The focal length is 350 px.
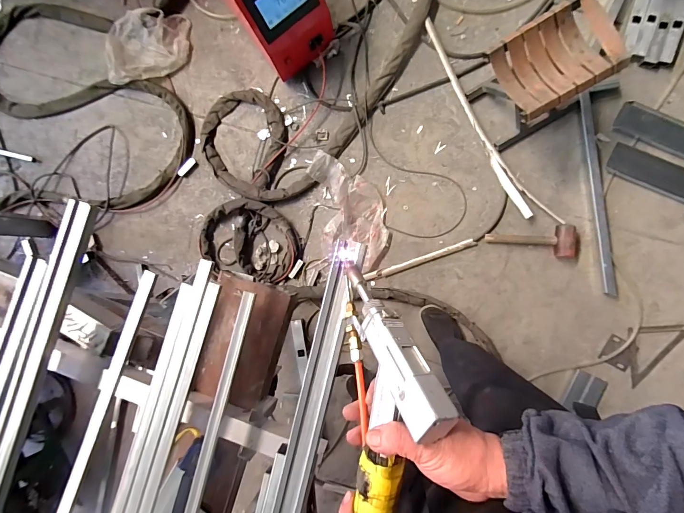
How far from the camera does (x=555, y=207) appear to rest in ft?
3.955

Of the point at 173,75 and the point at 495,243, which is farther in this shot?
the point at 173,75

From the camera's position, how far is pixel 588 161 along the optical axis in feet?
3.811

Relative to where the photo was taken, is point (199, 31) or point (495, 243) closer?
point (495, 243)

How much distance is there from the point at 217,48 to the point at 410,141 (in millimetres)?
839

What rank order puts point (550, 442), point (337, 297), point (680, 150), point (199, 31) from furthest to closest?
point (199, 31) > point (680, 150) > point (337, 297) > point (550, 442)

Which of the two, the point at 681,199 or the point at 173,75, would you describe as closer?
the point at 681,199

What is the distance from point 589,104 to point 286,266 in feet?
3.886

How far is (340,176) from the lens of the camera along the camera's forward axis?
1.272 m

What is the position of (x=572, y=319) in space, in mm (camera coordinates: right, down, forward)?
(793, 218, 1184)

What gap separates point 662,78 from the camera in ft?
3.785

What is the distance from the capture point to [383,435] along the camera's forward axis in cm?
32.5

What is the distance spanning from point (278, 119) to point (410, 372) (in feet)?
4.028

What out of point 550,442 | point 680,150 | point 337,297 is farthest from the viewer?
point 680,150

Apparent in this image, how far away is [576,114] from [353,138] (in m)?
0.768

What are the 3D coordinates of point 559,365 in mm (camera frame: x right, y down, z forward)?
(753, 377, 1188)

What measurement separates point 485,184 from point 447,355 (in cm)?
62.0

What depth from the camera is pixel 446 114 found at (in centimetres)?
126.5

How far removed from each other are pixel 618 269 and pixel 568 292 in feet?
0.607

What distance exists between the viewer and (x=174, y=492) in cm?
65.2

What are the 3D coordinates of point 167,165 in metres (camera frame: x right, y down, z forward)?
(-0.682, -0.356, 1.374)

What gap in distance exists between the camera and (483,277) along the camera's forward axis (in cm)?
124.0

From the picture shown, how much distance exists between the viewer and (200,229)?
4.568 feet
